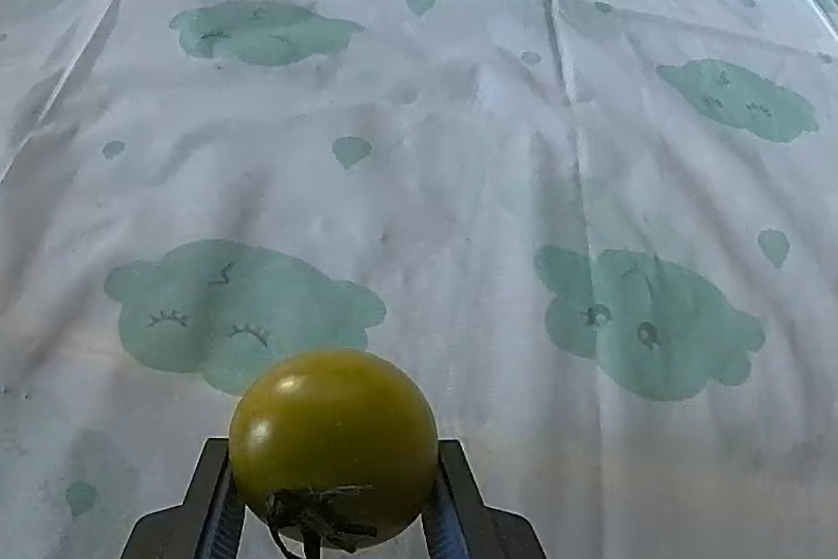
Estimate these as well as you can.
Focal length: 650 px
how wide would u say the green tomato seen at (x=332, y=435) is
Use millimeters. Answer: ~34 mm.
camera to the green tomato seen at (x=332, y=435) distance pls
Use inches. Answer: ~4.0 in.
